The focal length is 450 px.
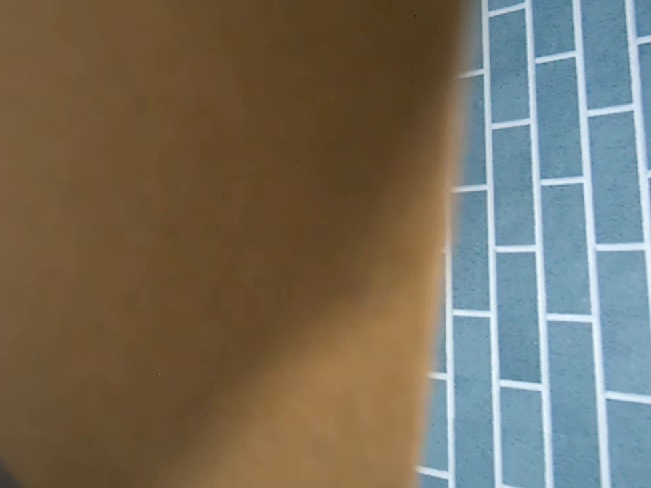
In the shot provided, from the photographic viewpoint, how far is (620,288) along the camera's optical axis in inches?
19.15

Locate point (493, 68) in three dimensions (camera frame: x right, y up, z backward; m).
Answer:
(0.177, 0.181, -0.546)

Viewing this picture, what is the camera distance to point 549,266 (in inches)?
19.85

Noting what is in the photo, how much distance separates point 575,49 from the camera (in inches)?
20.64

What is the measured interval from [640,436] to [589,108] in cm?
28.7

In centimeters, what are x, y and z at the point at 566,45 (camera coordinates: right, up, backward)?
(24.0, 19.3, -52.8)

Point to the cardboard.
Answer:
(135,166)

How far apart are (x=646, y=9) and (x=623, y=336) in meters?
0.296

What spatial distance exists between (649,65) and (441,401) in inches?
14.45

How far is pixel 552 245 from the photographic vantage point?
0.506m

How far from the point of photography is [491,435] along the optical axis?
19.69 inches

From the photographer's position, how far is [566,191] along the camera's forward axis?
50.9 cm

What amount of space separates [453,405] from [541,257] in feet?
0.547

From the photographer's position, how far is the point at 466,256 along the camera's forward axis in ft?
1.735

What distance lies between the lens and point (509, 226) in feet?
1.707
